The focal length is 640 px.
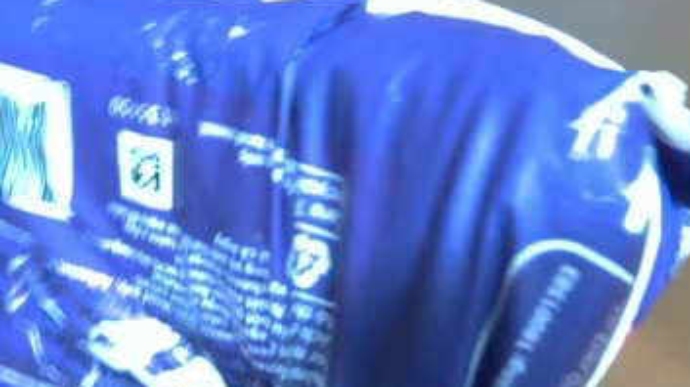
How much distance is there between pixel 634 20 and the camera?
1.254 ft

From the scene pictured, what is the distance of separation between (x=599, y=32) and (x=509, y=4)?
0.201 feet

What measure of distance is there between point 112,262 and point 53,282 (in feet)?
0.046

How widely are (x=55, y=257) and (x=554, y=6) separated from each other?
37.6 cm

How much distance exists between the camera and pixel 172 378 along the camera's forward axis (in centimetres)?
9.9

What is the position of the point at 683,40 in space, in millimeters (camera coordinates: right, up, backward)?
(201, 91, -373)

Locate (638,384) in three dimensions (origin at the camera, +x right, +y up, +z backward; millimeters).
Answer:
(234, -152, -487)

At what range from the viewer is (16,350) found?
0.365 ft

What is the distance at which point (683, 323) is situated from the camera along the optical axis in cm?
51.0

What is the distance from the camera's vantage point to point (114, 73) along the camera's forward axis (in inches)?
3.41

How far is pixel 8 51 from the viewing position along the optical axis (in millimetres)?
96

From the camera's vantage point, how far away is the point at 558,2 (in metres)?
0.404

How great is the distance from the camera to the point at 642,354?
19.80 inches

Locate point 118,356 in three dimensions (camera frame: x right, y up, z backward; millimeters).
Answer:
(-37, -27, -103)

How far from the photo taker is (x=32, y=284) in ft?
0.348
